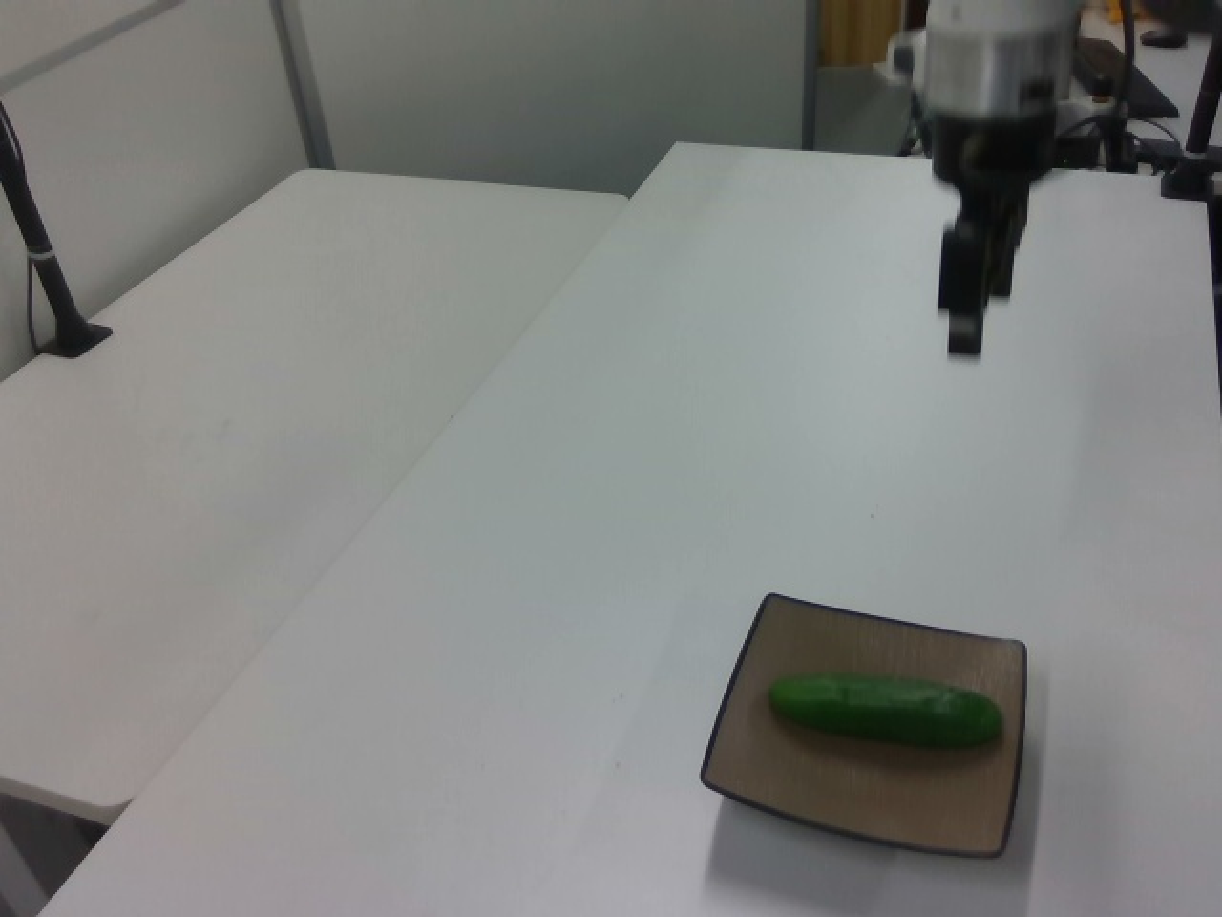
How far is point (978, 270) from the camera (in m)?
0.74
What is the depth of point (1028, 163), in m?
0.73
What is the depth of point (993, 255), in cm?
76.7
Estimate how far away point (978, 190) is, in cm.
74.2
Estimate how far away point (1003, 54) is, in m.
0.69
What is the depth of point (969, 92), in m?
0.71
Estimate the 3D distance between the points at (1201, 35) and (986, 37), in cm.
11.5
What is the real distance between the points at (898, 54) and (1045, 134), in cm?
11.7
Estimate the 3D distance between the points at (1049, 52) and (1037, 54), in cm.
0.8
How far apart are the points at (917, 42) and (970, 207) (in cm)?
11.0
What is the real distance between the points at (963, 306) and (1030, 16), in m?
0.18
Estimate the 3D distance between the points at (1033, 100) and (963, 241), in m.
0.09
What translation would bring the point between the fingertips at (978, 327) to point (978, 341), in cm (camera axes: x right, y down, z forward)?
-1.5, 1.4, -4.8
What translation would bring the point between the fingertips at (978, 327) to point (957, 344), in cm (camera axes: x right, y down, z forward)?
-2.9, 1.7, -4.7
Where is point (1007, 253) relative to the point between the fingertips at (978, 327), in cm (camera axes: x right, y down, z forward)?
2.3, -5.5, 0.6
